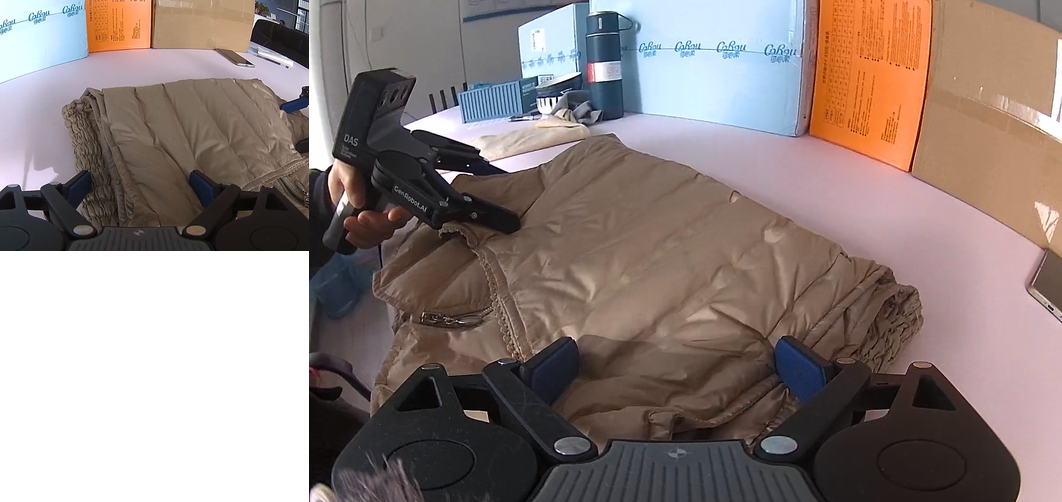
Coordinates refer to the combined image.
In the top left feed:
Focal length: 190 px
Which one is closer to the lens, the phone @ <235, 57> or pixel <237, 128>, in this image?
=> pixel <237, 128>
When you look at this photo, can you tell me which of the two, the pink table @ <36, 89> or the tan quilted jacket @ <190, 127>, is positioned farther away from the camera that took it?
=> the pink table
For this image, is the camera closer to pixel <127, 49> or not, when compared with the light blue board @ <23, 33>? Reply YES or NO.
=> NO
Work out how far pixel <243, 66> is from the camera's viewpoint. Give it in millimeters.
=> approx. 511 millimeters
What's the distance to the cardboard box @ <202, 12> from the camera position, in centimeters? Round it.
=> approx. 54 centimeters
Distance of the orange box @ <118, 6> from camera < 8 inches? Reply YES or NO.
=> NO
